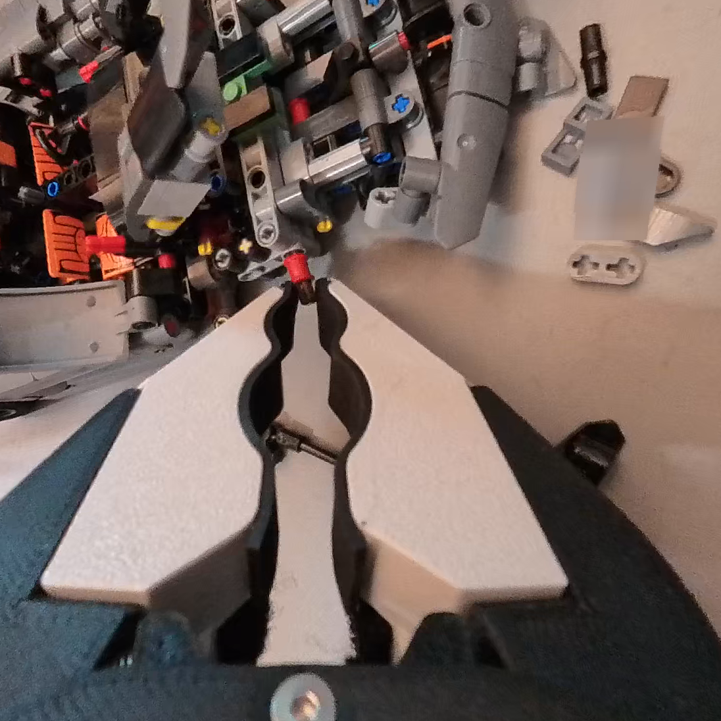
What is the Euclidean distance between the short red pin located at (297,265) and point (43,341)? Give it in mm. A rough figure will do. 77
Which would the camera see as farther away: point (300,579) or point (147,167)? point (300,579)
Measure the straight-line distance from point (545,372) to point (300,579). Give it in mm. A rough figure will do. 96
the depth at point (545,372)? Give it in mm. A rough figure will do. 139
What depth would a depth sensor at the camera report for the short red pin located at (297,265)? Give it in mm. A rough figure will do. 141
